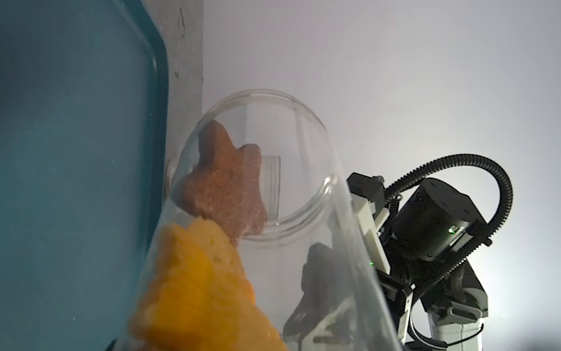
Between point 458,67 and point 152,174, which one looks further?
point 458,67

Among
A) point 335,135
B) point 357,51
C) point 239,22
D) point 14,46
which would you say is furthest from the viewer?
point 335,135

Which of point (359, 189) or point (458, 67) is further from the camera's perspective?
point (458, 67)

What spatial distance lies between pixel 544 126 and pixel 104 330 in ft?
3.077

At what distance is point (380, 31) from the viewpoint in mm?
745

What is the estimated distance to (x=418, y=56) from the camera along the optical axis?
0.770 metres

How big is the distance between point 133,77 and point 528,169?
2.966ft

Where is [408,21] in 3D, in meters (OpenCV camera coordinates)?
(0.252, -0.291, 0.746)

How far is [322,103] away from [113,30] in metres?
0.613

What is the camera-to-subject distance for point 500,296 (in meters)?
0.960

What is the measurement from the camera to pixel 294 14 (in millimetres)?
713

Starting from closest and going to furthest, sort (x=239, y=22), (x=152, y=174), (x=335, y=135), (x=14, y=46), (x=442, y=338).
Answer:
(x=14, y=46), (x=152, y=174), (x=442, y=338), (x=239, y=22), (x=335, y=135)

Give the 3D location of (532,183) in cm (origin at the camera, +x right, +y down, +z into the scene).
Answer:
(55.6, 1.3, 88.4)

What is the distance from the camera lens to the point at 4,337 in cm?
11.8

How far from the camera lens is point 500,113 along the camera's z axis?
826mm

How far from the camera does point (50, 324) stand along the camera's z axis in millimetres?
148

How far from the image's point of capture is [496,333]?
990mm

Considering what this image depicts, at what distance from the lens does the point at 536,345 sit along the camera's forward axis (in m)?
1.015

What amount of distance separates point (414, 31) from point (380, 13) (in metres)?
0.079

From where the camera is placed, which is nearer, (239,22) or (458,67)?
(239,22)

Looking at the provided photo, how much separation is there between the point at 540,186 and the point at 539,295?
0.262 m

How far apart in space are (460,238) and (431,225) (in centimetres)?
2.9

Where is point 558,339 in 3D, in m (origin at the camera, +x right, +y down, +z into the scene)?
(0.681, 0.374, 1.015)
